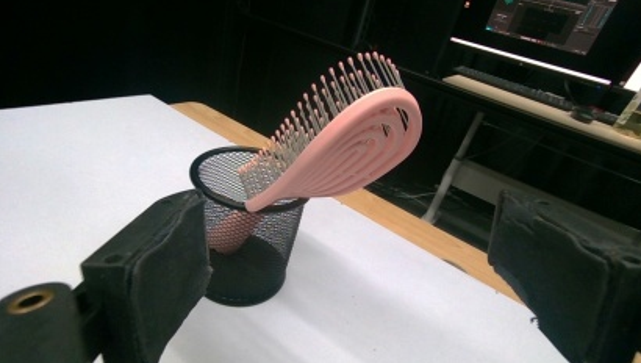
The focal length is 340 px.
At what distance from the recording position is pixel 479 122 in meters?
1.444

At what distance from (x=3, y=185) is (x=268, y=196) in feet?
0.989

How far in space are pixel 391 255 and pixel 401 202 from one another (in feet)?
5.208

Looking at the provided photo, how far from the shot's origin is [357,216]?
0.417 m

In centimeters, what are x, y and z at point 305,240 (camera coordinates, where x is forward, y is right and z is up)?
(35.4, -1.5, -6.1)

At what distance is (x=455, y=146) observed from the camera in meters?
1.608

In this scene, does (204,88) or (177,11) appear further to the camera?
(204,88)

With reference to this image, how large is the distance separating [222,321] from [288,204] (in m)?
0.105

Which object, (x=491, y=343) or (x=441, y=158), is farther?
(x=441, y=158)

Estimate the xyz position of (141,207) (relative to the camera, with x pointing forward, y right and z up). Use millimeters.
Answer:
(336, -178, -26)

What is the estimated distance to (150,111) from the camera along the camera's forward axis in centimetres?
52.6

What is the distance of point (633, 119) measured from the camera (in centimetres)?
102.7

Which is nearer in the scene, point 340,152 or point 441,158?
point 340,152

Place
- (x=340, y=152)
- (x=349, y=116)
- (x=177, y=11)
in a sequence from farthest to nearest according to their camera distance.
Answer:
1. (x=177, y=11)
2. (x=340, y=152)
3. (x=349, y=116)

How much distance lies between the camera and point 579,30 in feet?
3.962

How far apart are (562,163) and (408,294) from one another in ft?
4.718

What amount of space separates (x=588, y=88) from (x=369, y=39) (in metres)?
1.009

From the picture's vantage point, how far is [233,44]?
1.377 m

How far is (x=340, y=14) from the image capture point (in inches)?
59.46

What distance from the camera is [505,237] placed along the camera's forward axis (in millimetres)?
88

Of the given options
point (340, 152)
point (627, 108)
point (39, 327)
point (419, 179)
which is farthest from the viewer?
point (419, 179)

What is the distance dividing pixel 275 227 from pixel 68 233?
7.42 inches

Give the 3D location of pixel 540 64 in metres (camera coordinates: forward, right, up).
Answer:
(1.294, 0.838, 0.444)
